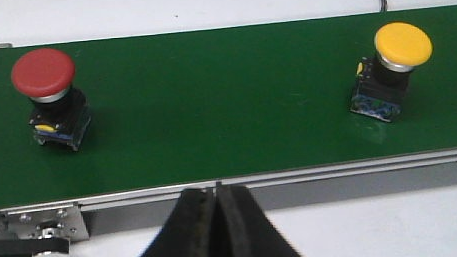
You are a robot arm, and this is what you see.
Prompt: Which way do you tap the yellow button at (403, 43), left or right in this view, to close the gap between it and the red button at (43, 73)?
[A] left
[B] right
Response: A

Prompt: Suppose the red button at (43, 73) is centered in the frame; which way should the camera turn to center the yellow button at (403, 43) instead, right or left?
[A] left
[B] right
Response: B

